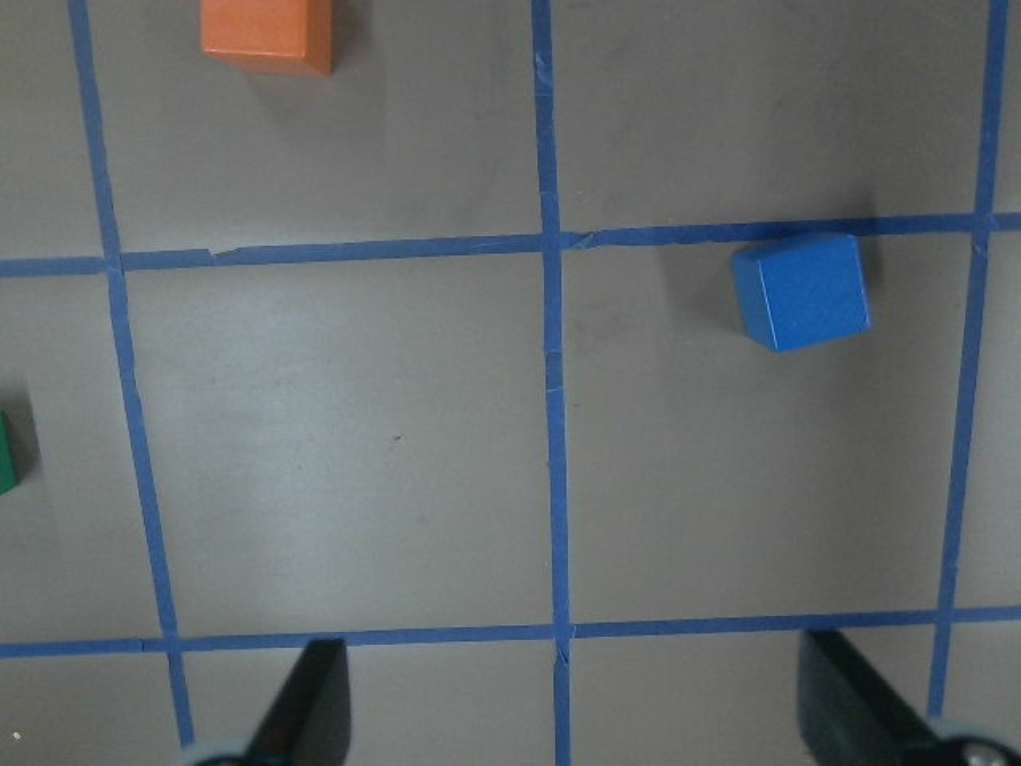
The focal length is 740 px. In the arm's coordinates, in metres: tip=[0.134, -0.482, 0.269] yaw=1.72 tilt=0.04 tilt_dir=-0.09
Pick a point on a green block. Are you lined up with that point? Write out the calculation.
Green block: pixel (8, 479)
Going straight down, the gripper lands at: (540, 410)
Error right in the image ≈ -0.314 m
Error up in the image ≈ -0.034 m
Image right, in the arm's axes = (cos(yaw), sin(yaw)) = (cos(1.72), sin(1.72)) = (-0.149, 0.989)
Image up, in the arm's axes = (-sin(yaw), cos(yaw)) = (-0.989, -0.149)
Move = error right × image right + error up × image up = -0.314 × (-0.149, 0.989) + (-0.034) × (-0.989, -0.149) = (0.080, -0.305) m
New position = tip + move = (0.134, -0.482) + (0.080, -0.305) = (0.214, -0.787) m
Length of the move = √(0.080² + (-0.305)²) = 0.315 m
Lined up (within 0.02 m)? 0.315 ≥ 0.02, so no
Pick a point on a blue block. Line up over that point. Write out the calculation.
Blue block: pixel (800, 286)
Going straight down, the gripper lands at: (540, 410)
Error right in the image ≈ 0.127 m
Error up in the image ≈ 0.069 m
Image right, in the arm's axes = (cos(yaw), sin(yaw)) = (cos(1.72), sin(1.72)) = (-0.149, 0.989)
Image up, in the arm's axes = (-sin(yaw), cos(yaw)) = (-0.989, -0.149)
Move = error right × image right + error up × image up = 0.127 × (-0.149, 0.989) + 0.069 × (-0.989, -0.149) = (-0.087, 0.115) m
New position = tip + move = (0.134, -0.482) + (-0.087, 0.115) = (0.047, -0.367) m
Length of the move = √((-0.087)² + 0.115²) = 0.144 m
Lined up to begin with (within 0.02 m)? 0.144 ≥ 0.02, so no
